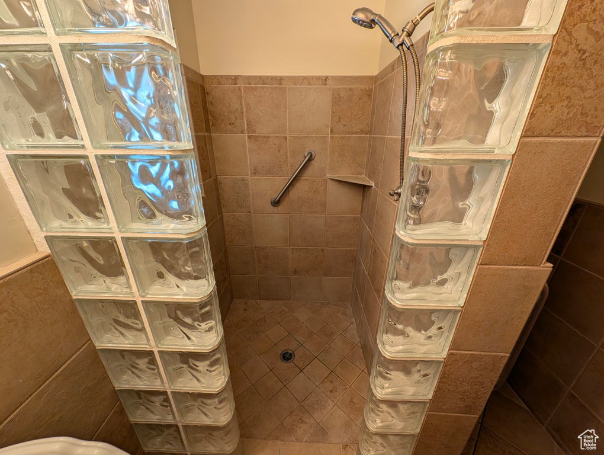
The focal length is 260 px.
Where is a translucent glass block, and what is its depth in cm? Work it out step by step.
Position in the image: (478, 96)
Edges: (410, 147), (548, 43)
Size in the image = sqrt((548 - 410)^2 + (147 - 43)^2) = 173 px
Physical size: about 24.0 cm
Distance = focal length * physical size / size in the image = 260 * 24.0 / 173 = 36.1 cm
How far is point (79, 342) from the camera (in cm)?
47.7
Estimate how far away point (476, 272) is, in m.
0.431
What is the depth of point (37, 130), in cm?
37.7
